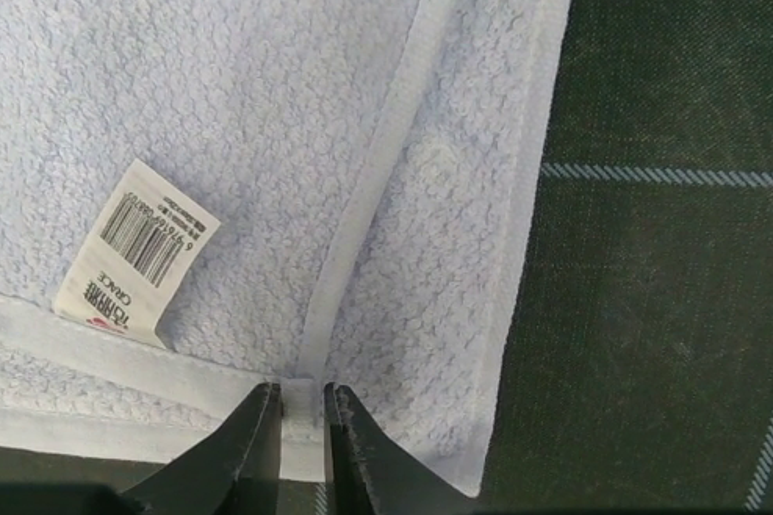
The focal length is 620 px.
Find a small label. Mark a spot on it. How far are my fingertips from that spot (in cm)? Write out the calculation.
Where the fingertips would meet: at (300, 405), depth ≈ 14.9 cm
Small label: at (151, 230), depth ≈ 14.4 cm
Forward = object depth - fingertip depth = 14.4 - 14.9 = -0.5 cm
Right of the fingertips ≈ -3.5 cm
Down from the fingertips ≈ -4.1 cm
Total distance = √(forward² + right² + down²) = √((-0.5)² + (-3.5)² + (-4.1)²) = 5.4 cm
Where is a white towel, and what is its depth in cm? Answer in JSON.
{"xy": [307, 93], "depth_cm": 13.1}
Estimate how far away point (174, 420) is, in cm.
16.3
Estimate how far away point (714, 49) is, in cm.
12.0
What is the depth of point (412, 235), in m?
0.14
